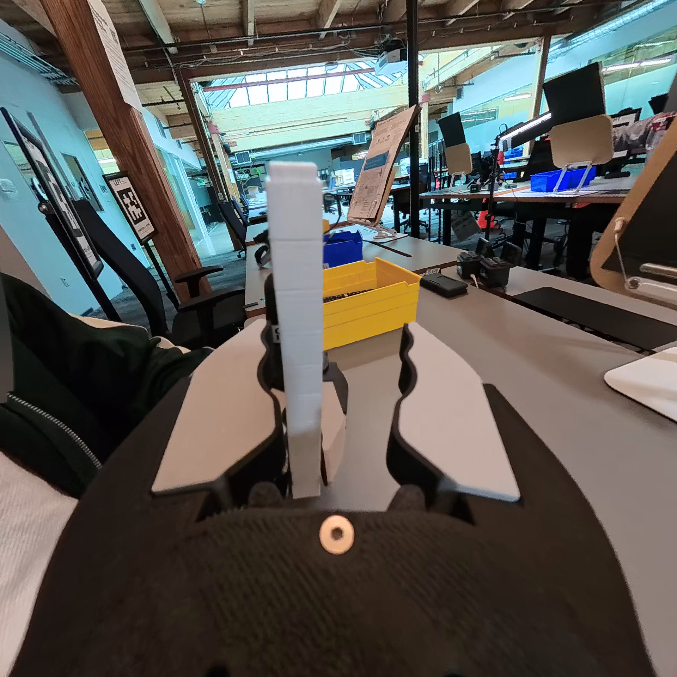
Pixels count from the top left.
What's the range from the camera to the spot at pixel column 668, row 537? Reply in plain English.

Depth: 22.7 centimeters.

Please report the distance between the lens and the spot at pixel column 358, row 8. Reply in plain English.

I'd say 461.9 centimeters.

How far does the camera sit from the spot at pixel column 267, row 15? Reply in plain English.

436.1 centimeters, roughly.

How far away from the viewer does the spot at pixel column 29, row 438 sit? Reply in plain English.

Somewhere near 23.6 centimeters.

